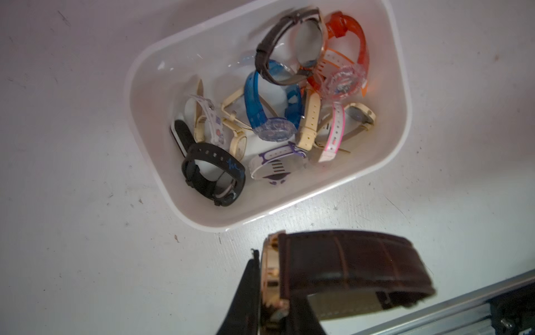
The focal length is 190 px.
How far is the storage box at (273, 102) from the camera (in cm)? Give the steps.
Actual span ≈ 24.7 cm
Edges: (144, 156), (401, 49)
Span in the image = √((401 - 144)² + (156 - 49)²) = 278 px
Distance = focal length × actual span / span in the image = 190 × 24.7 / 278 = 16.9 cm
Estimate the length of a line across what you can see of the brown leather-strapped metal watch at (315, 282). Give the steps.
Actual span ≈ 7.6 cm
Edges: (240, 282), (431, 282)
Span in the image = 431 - 240 = 191 px
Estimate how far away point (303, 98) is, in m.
0.21
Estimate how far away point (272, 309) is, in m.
0.07
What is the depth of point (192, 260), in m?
0.25
